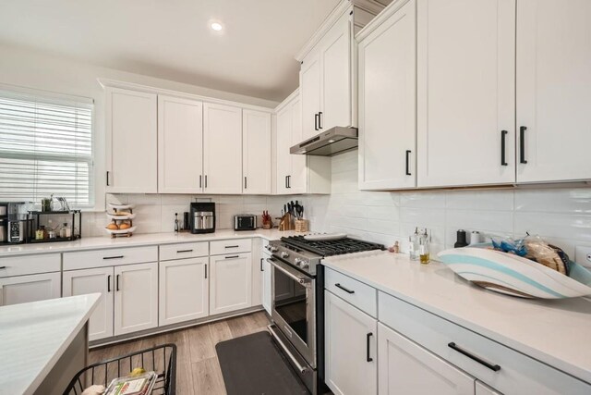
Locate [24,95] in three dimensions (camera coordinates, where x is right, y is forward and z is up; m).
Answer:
(-2.72, 2.36, 1.02)

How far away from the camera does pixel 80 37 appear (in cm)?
213

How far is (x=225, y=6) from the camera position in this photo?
178 cm

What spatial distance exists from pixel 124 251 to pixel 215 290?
0.94 m

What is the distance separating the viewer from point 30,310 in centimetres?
93

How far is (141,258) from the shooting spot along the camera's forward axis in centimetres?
221

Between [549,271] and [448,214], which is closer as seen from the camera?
[549,271]

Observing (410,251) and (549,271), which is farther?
(410,251)

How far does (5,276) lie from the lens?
180 cm

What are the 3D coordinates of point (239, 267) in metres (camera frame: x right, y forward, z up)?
(-0.63, 2.63, -0.79)

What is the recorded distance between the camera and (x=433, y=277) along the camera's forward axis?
1.24 metres

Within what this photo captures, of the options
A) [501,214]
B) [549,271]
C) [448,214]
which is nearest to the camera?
[549,271]

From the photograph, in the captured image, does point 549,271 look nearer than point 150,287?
Yes

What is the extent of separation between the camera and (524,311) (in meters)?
0.84

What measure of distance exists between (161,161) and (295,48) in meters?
1.83

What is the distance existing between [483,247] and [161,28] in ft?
9.31

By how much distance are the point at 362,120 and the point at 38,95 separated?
3.23m

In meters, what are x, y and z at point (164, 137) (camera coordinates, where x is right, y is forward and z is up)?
(-1.44, 2.58, 0.66)

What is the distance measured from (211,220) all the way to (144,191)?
754mm

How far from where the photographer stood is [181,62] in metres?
2.51

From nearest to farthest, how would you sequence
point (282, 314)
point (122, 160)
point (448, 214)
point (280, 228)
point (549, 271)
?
point (549, 271)
point (448, 214)
point (282, 314)
point (122, 160)
point (280, 228)

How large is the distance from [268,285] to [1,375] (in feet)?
6.81

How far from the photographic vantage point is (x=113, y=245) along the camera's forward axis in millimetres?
2094
